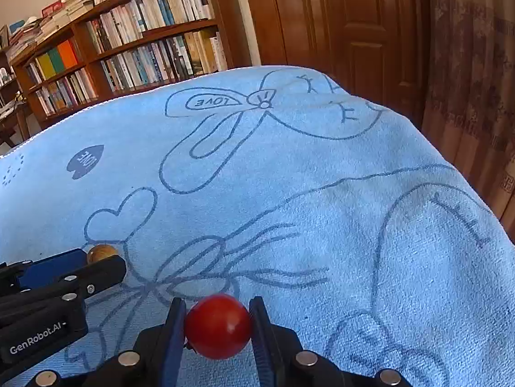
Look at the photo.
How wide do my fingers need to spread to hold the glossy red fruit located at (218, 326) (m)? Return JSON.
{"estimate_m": 0.027}
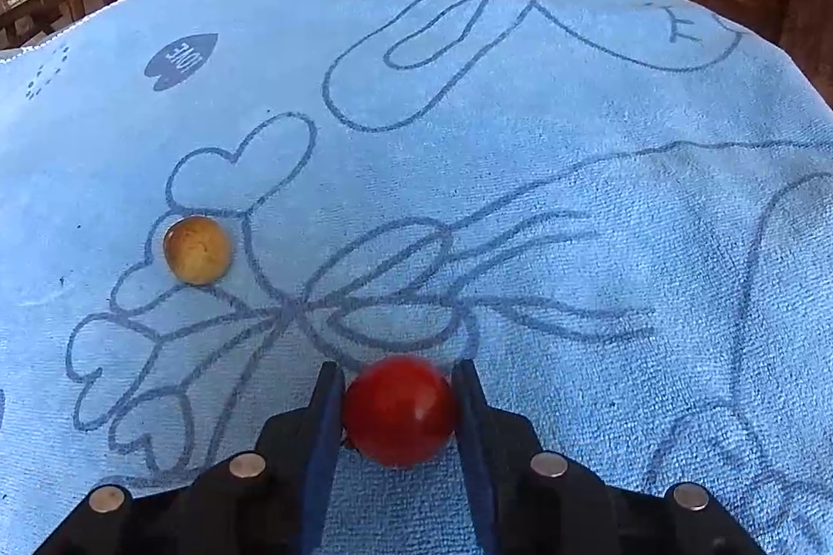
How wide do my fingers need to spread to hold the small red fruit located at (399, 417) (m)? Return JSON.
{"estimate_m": 0.028}
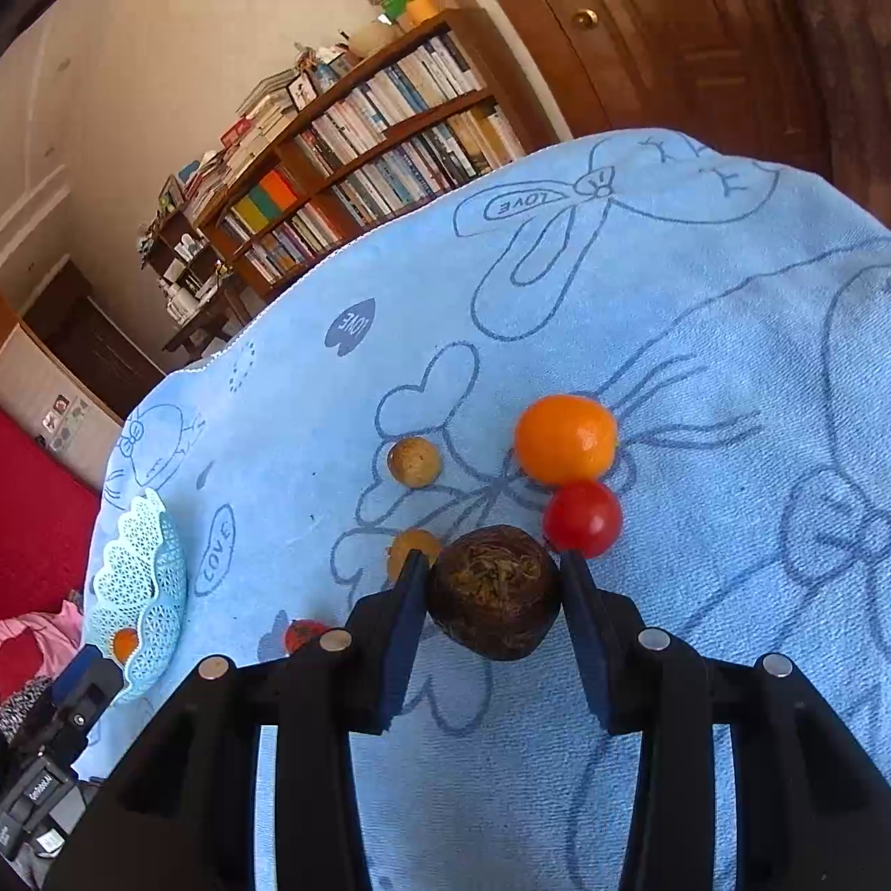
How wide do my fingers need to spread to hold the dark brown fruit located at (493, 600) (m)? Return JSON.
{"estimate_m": 0.037}
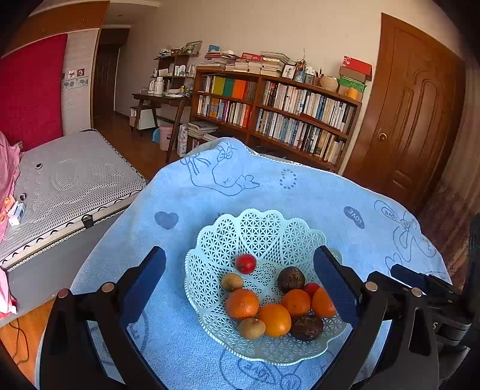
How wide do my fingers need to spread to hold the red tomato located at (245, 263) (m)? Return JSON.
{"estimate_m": 0.030}
